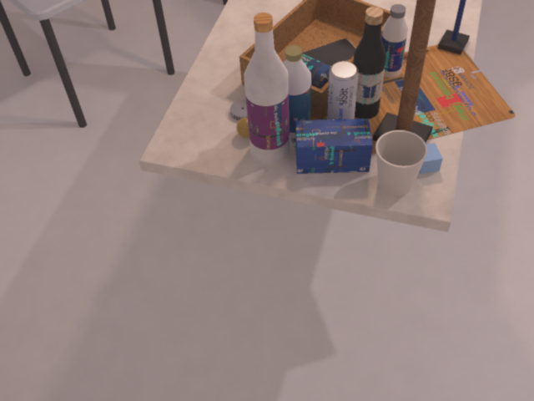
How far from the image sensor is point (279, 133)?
3.798 ft

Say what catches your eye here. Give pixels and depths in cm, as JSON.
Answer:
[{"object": "can", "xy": [342, 91], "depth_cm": 118.1}, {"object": "box", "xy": [333, 145], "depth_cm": 114.0}]

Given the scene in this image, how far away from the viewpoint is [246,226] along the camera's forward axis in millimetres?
1884

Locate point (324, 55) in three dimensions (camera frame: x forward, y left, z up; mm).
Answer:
(1393, -125, 315)

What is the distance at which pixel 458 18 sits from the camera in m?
1.357

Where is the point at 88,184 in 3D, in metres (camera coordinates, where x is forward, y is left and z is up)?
(2.013, 0.563, 0.051)

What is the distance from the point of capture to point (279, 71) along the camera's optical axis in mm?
1066

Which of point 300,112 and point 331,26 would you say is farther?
point 331,26

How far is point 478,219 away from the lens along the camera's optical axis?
1867 mm

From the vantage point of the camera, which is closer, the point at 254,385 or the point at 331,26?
the point at 331,26

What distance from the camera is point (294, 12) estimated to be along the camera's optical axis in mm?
1396

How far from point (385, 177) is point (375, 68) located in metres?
0.212

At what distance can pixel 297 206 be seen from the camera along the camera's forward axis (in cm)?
192.3

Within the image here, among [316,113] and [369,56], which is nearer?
[369,56]

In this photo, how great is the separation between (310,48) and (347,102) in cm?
27.2

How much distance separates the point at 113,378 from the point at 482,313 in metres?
0.964

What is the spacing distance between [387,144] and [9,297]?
3.852 ft

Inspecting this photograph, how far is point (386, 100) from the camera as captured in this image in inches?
51.67
